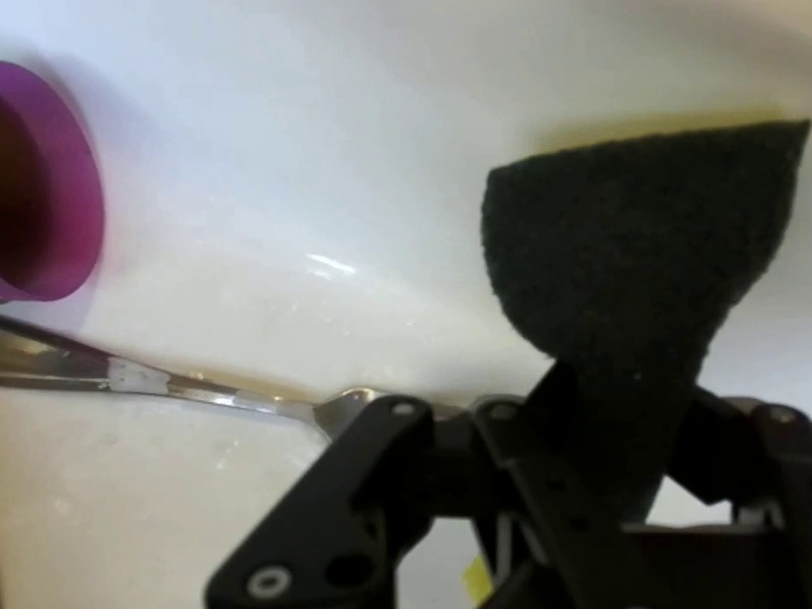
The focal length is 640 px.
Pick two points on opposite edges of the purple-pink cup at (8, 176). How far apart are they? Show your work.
True size ~ 7.7 cm
Opposite edges: (8, 62), (8, 301)
Size in the image = 301 - 62 = 239 px
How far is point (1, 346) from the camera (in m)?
0.233
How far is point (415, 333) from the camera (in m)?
0.255
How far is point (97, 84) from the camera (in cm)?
24.7
